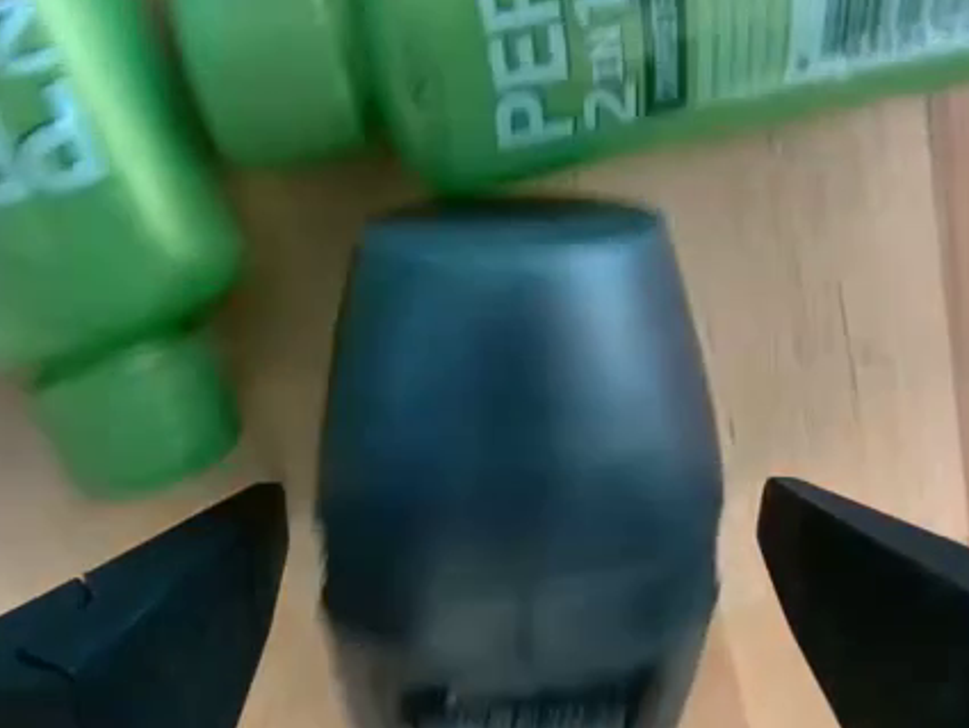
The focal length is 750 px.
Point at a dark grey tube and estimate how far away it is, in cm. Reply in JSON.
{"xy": [520, 446], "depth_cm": 7.5}
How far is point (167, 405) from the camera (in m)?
0.094
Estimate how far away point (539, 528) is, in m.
0.076
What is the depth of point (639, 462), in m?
0.077
